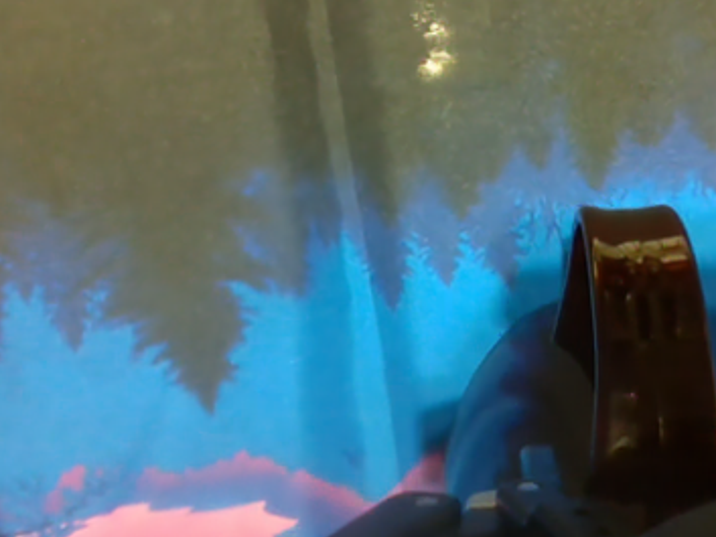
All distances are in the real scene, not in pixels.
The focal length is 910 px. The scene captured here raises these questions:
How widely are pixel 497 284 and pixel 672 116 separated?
0.094 meters

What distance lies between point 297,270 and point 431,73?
0.303 ft

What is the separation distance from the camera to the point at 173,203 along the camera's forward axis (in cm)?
36.7

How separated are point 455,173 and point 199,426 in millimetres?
144

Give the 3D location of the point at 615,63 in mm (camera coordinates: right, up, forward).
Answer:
(97, 78, 338)

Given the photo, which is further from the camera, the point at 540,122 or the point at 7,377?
the point at 7,377

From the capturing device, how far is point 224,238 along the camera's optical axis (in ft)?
1.203

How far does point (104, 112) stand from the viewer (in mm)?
365

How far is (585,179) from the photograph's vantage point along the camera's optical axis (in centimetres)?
34.7

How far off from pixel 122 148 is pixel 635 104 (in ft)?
0.647

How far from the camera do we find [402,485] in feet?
1.221

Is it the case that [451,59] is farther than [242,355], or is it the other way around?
[242,355]

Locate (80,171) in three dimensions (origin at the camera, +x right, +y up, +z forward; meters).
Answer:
(-0.105, 0.038, 0.370)

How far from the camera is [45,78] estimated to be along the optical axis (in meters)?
0.366

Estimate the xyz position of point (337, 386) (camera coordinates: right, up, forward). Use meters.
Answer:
(-0.008, -0.047, 0.370)

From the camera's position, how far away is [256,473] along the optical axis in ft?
1.244

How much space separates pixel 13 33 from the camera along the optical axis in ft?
1.195

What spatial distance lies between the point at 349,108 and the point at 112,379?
0.143 m

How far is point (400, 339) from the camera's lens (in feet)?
1.194

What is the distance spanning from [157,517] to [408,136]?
0.604 ft
